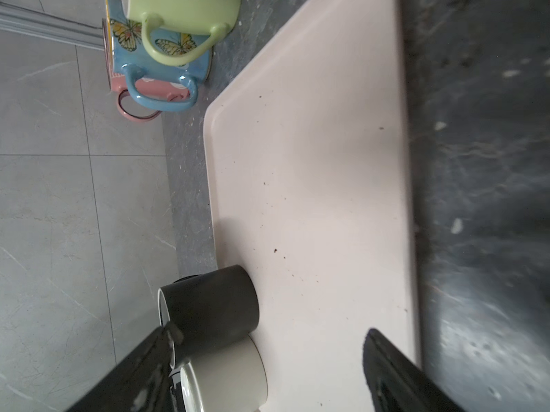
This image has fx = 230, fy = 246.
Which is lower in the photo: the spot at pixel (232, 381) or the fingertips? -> The spot at pixel (232, 381).
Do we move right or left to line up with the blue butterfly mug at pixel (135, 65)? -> Left.
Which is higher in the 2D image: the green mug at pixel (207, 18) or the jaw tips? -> The green mug at pixel (207, 18).
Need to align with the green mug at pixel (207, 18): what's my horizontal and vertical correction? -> Left: 0.056 m / up: 0.141 m.
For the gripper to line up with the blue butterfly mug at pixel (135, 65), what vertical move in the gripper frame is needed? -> Up: 0.104 m.
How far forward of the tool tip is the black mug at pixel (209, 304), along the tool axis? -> ~0.117 m.
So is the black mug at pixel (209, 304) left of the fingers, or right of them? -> Left.
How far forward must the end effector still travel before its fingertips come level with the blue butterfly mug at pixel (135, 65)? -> ~0.257 m.
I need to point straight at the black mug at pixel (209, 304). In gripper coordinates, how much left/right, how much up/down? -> Left: 0.059 m / down: 0.112 m.
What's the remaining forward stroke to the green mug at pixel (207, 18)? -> ~0.225 m.
